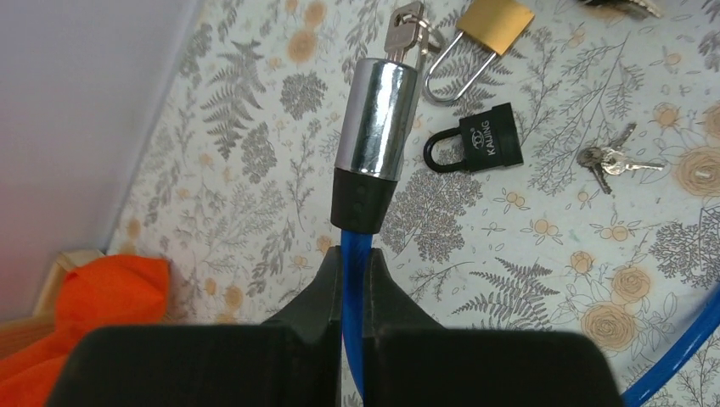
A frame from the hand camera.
**Would the black padlock at (486, 131) be in the half of this photo touching the neighbouring image if the neighbour went on the left? Format: JSON**
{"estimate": "no"}

**If the left and right halves of the photo were swapped, would the key at (591, 156) end up in the left half? Format: JSON**
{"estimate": "yes"}

